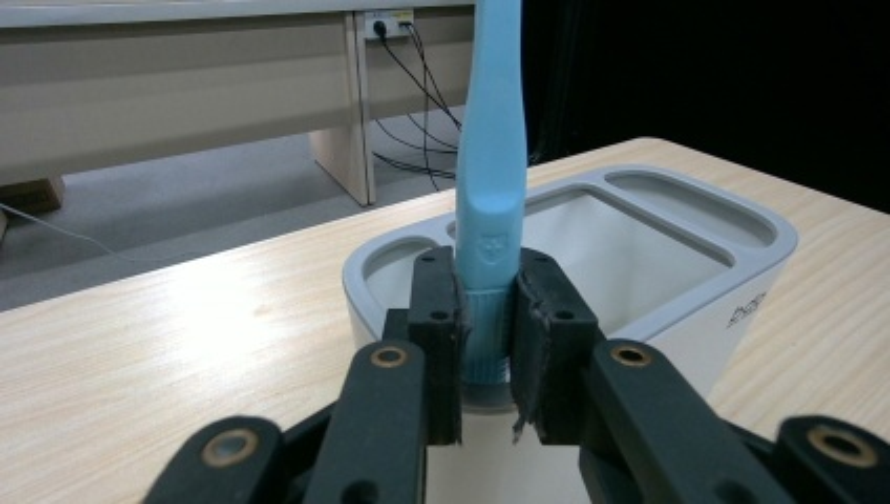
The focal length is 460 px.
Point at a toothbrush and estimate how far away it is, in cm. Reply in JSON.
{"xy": [488, 190], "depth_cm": 8.4}
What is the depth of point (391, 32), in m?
1.399
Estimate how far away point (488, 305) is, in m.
0.090
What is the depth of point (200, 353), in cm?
25.8
